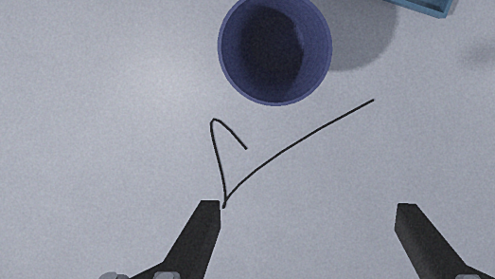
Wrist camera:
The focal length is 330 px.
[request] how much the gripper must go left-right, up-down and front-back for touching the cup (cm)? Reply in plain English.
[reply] Move 2.3 centimetres left, 5.6 centimetres up and 24.7 centimetres forward.
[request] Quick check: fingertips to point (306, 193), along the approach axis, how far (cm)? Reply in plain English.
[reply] About 25.1 centimetres along the axis.
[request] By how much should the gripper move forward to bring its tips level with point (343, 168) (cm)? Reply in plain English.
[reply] 25.2 centimetres in the pointing direction.
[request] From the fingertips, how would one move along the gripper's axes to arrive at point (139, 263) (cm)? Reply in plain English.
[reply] 20.5 centimetres left, 21.9 centimetres down and 24.7 centimetres forward, relative to the hand.
